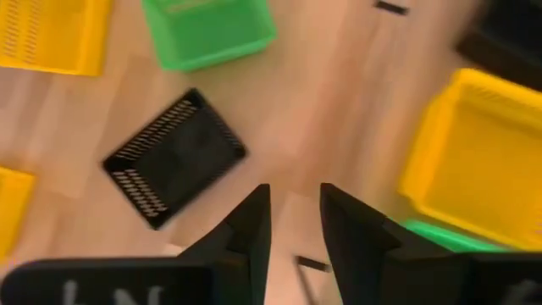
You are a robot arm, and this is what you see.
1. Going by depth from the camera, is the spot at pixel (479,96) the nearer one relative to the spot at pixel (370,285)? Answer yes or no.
no
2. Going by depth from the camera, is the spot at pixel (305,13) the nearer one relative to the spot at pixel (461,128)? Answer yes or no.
no
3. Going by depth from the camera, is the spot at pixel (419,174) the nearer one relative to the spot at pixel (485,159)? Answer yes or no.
yes
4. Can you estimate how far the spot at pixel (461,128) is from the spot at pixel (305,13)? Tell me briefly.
About 11.0 inches, straight-line.
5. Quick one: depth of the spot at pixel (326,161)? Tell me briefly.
Estimated at 15.9 inches.
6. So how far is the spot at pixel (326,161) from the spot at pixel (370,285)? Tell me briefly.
Around 13.6 inches, point to point.
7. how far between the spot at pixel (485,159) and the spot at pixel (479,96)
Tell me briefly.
About 2.7 inches.
